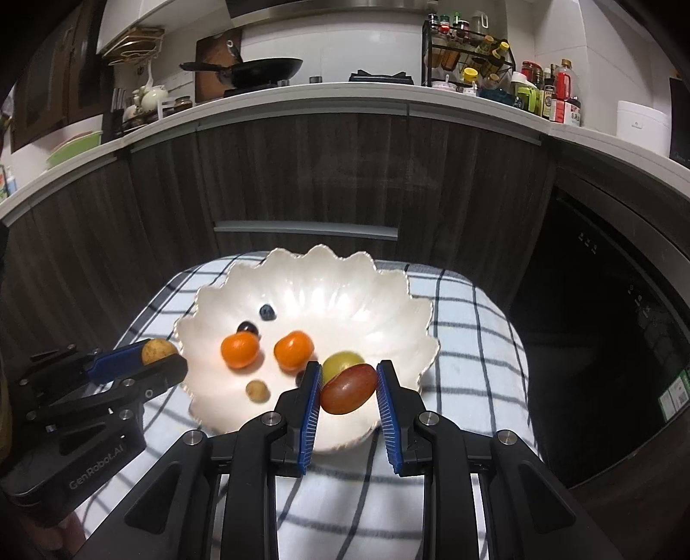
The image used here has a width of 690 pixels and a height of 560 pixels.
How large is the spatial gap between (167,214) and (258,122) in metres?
0.490

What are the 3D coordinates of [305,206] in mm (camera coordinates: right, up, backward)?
(-118, 251, -699)

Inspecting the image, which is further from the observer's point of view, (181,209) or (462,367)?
(181,209)

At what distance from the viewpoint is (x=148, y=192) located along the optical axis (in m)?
0.711

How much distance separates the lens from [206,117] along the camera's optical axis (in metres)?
0.543

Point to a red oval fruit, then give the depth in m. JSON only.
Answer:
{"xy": [348, 389], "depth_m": 0.108}

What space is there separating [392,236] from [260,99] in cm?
51.2

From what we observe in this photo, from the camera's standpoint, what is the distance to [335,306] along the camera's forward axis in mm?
367

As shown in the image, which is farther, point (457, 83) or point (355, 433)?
point (457, 83)

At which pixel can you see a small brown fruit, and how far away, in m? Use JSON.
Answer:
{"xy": [258, 391], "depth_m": 0.246}

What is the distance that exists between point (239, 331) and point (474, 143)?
2.094ft

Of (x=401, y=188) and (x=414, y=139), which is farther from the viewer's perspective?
(x=401, y=188)

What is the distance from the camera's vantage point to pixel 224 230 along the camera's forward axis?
779 millimetres

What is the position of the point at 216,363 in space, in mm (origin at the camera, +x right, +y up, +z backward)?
(-152, -77, -274)

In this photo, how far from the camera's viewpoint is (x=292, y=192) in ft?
2.229

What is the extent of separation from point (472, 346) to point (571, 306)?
470 millimetres

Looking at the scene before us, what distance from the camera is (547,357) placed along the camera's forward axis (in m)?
0.692

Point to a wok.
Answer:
(255, 69)

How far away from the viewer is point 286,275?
370 mm

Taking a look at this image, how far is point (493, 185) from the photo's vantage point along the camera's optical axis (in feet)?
1.869
